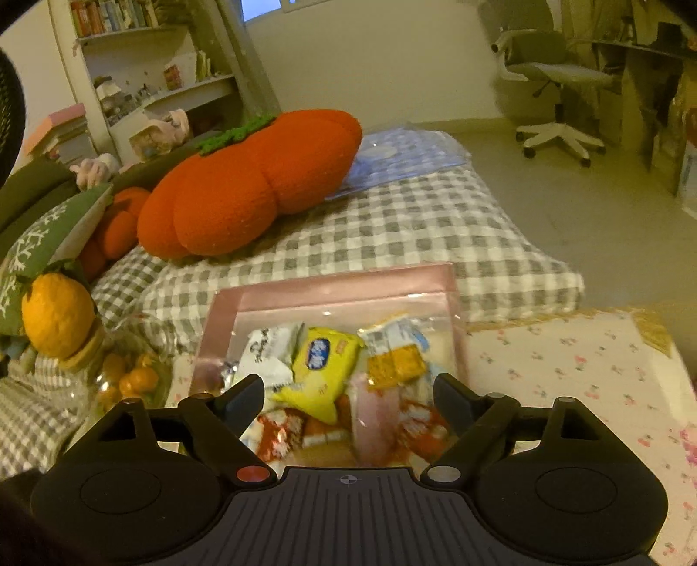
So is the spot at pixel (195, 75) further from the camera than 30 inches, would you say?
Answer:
Yes
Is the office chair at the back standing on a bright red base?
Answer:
No, the office chair's base is white or cream, not red.
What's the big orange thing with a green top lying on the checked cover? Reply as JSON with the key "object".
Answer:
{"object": "pumpkin-shaped cushion"}
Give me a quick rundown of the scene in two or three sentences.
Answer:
A pink-walled tray of assorted packets sits on a floral-print surface, with the black gripper in front of it. Behind it is a bed or couch with a checked cover and a big orange pumpkin-shaped cushion. Bookshelves are at the back left and an office chair is at the back right.
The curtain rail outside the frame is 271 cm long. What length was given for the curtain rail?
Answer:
271 cm
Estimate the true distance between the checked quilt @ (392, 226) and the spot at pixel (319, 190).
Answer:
About 3.8 inches
